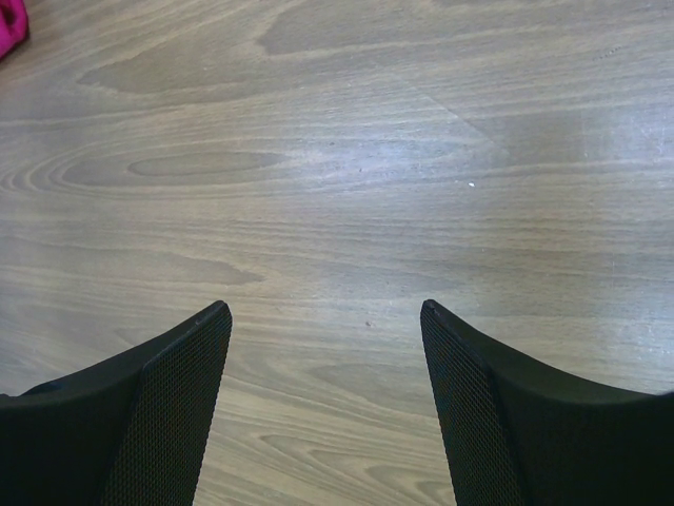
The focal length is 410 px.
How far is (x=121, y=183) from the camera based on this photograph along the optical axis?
34.0 cm

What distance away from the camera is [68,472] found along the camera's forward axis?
0.06m

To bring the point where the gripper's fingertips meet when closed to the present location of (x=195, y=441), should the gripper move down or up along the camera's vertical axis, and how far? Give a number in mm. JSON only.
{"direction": "down", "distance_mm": 33}

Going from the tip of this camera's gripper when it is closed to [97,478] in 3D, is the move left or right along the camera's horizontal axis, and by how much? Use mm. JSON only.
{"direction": "left", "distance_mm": 36}

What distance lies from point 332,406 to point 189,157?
204mm

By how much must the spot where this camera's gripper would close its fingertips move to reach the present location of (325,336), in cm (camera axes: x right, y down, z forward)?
(-0.3, 3.4, 12.4)

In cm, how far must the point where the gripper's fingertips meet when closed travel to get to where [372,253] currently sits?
10.1

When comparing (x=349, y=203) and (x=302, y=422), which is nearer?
(x=349, y=203)

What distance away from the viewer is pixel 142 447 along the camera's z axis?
8.6 centimetres

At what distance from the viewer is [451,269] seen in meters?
0.23

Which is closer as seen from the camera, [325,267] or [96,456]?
[96,456]

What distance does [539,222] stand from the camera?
0.20m

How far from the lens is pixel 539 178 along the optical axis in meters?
0.20

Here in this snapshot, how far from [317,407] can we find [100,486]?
0.749ft

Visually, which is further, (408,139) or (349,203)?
(349,203)

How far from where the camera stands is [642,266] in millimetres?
183

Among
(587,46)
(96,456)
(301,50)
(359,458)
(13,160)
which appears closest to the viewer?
(96,456)

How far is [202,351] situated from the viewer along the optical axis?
0.12 metres

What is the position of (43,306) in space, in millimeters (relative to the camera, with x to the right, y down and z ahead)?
(-320, 55, 442)

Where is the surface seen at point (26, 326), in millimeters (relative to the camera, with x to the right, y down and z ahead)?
(-360, 81, 469)

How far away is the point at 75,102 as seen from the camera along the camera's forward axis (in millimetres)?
348

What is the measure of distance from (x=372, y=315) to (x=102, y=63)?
288 millimetres

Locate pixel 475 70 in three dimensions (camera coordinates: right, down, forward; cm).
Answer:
(6.6, -9.0, 20.0)

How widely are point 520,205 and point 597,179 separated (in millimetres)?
34

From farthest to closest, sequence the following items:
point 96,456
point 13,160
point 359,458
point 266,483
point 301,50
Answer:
1. point 13,160
2. point 266,483
3. point 359,458
4. point 301,50
5. point 96,456

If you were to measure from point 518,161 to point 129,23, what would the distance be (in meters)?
0.29
